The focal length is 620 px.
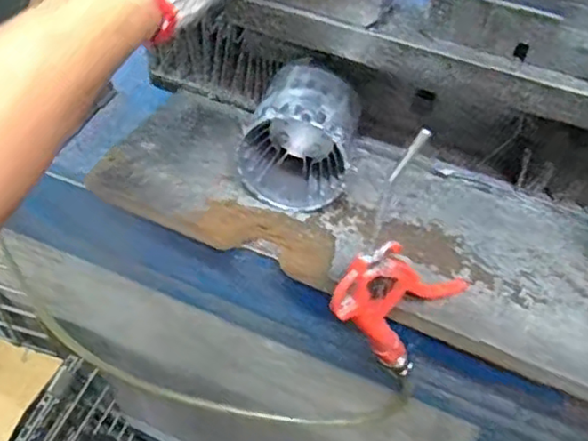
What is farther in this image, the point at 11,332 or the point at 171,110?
the point at 11,332

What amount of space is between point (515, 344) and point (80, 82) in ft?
1.13

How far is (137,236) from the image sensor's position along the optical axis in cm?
56.3

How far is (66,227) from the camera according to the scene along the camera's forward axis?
0.59m

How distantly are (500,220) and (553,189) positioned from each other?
2.37 inches

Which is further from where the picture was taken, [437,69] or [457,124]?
[457,124]

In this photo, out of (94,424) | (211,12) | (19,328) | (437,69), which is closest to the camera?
(437,69)

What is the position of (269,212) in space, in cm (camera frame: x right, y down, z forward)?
(-2.1, -0.6, 51.9)

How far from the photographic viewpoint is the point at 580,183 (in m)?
0.56

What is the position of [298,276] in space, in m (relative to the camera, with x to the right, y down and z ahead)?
(0.003, 0.043, 0.479)

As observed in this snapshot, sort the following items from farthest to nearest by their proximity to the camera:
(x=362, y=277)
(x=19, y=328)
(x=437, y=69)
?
(x=19, y=328)
(x=437, y=69)
(x=362, y=277)

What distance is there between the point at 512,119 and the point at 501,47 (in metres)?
0.13

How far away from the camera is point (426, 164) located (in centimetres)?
60.0

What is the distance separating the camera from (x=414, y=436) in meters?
0.65

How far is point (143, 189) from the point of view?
528 millimetres

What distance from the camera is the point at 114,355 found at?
31.47 inches

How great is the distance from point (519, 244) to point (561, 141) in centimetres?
9.9

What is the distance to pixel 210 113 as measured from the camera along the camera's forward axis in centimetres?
60.9

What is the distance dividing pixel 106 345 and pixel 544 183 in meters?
0.56

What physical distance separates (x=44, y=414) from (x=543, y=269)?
602 millimetres

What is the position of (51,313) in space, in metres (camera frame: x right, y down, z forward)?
(-0.303, 0.116, 0.753)

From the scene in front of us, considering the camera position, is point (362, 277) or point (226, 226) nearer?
point (362, 277)

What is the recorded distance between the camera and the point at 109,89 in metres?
0.80
